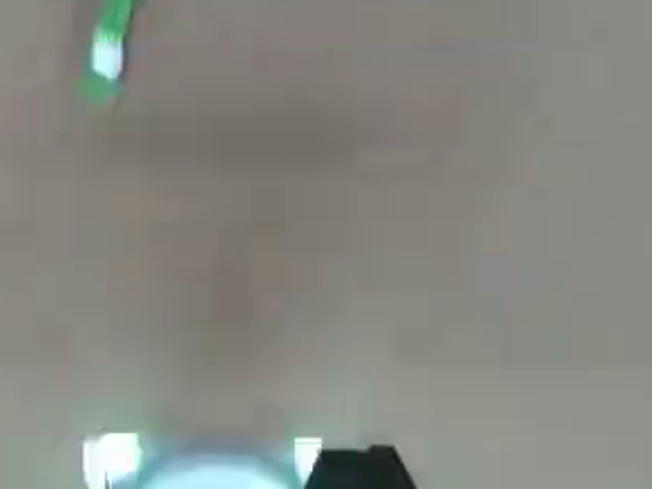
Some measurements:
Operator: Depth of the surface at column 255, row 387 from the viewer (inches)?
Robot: The camera depth at the surface at column 255, row 387 is 27.6 inches.
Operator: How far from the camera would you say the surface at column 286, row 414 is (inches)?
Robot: The photo places the surface at column 286, row 414 at a depth of 28.3 inches.
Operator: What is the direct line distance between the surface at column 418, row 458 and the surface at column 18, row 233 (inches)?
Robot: The real-world distance between the surface at column 418, row 458 and the surface at column 18, row 233 is approximately 15.1 inches.
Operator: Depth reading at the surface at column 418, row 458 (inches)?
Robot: The estimated depth of the surface at column 418, row 458 from the camera is 29.8 inches.
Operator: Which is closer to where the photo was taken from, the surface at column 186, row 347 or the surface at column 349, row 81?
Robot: For the surface at column 186, row 347 versus the surface at column 349, row 81, closer to the camera is the surface at column 349, row 81.
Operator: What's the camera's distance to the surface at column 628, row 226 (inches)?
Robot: The surface at column 628, row 226 lies at roughly 25.9 inches from the camera.
